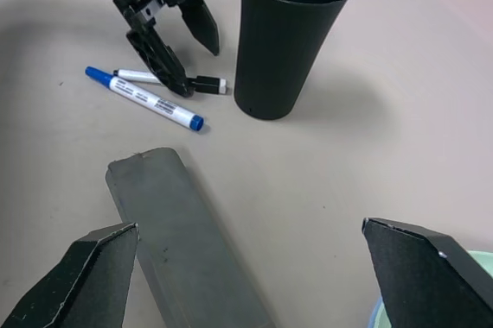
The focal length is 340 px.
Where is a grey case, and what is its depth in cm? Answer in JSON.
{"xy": [214, 315], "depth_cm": 21.0}
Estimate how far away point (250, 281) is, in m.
0.237
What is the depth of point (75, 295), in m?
0.065
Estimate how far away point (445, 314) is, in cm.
6.8
